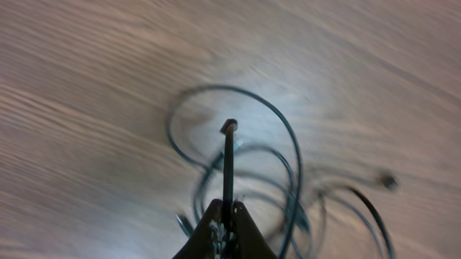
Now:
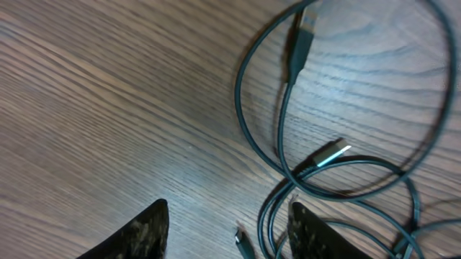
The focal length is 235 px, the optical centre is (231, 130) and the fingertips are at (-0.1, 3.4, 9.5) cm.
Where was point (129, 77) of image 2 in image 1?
[90, 111]
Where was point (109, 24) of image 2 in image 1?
[75, 76]
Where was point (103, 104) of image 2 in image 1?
[68, 132]
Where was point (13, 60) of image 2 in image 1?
out of view
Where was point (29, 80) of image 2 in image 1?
[4, 119]
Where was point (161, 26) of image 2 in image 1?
[113, 76]
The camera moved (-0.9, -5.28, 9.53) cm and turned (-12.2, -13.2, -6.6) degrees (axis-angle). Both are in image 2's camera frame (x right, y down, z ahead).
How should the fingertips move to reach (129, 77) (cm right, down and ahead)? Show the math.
Match in image 1: (90, 111)
Lens distortion: small
Corrected for the turn = (90, 111) rotated by (12.2, 13.2, 6.6) degrees = (157, 51)
Parallax in x = 157 − 129 = 28 px
Pixels from centre = 157 − 231 = -74 px
Depth = (focal length × move right − pixels from centre × move ahead) / parallax = (235 × (-0.9) − (-74) × 9.53) / 28 = (-211.5 − (-705.22)) / 28 = 493.72 / 28 = 17.6 cm
Right of the camera = (x − centre x) × depth / focal length = (129 − 231) × 17.6 / 235 = -7.6 cm
Down from the camera = (y − centre y) × depth / focal length = (77 − 130) × 17.6 / 235 = -4.0 cm
Offset = (right, down, depth) − fingertips = (-7.6, -4.0, 17.6) − (-0.1, 3.4, 9.5) = (-7.5, -7.4, 8.1) cm
Between the fingers? no
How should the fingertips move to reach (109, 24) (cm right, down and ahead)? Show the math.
Match in image 1: (75, 76)
Lens distortion: small
Corrected for the turn = (75, 76) rotated by (12.2, 13.2, 6.6) degrees = (145, 15)
Parallax in x = 145 − 109 = 36 px
Pixels from centre = 145 − 231 = -86 px
Depth = (focal length × move right − pixels from centre × move ahead) / parallax = (235 × (-0.9) − (-86) × 9.53) / 36 = (-211.5 − (-819.58)) / 36 = 608.08 / 36 = 16.9 cm
Right of the camera = (x − centre x) × depth / focal length = (109 − 231) × 16.9 / 235 = -8.8 cm
Down from the camera = (y − centre y) × depth / focal length = (24 − 130) × 16.9 / 235 = -7.6 cm
Offset = (right, down, depth) − fingertips = (-8.8, -7.6, 16.9) − (-0.1, 3.4, 9.5) = (-8.7, -11.0, 7.4) cm
Between the fingers? no
